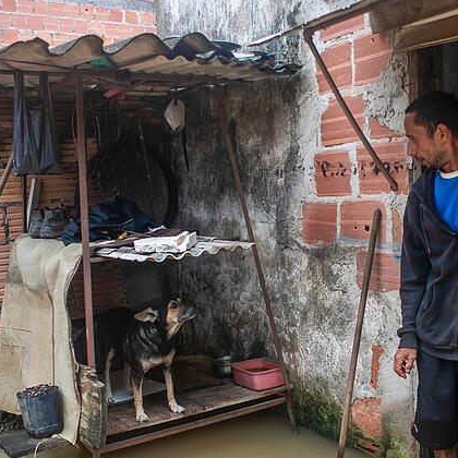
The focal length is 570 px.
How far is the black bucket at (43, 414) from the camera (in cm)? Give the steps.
Edge pixels: (40, 384), (40, 439)
Physical size ≈ 35.2 cm
Size in the image = 439 − 384 = 55 px
Depth = focal length × physical size ÷ size in the image = 570 × 35.2 ÷ 55 = 364.8 cm
